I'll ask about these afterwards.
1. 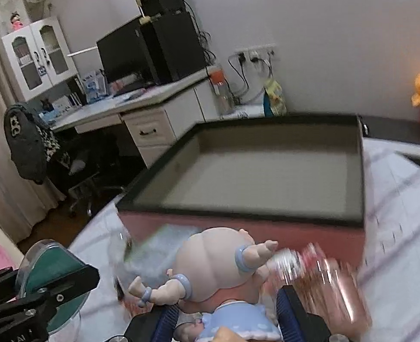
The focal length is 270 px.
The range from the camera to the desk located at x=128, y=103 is 124.4cm.
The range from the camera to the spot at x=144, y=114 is 123.1cm.
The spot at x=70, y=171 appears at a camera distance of 169.5cm.
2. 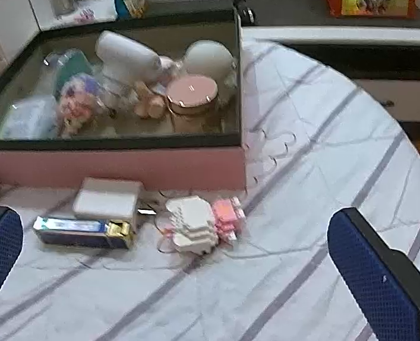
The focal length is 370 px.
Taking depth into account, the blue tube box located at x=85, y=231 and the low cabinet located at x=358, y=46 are 103.5cm apart.
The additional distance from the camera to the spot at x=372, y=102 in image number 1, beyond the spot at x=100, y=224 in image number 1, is 72.9cm.
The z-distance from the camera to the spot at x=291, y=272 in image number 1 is 18.2cm.
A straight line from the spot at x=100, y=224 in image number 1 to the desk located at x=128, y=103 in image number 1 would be 98.5cm long.
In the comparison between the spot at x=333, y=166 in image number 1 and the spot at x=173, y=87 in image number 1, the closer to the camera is the spot at x=333, y=166 in image number 1.
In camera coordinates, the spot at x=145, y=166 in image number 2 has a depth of 28.6cm.
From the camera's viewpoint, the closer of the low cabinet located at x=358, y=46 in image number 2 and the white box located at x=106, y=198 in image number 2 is the white box.
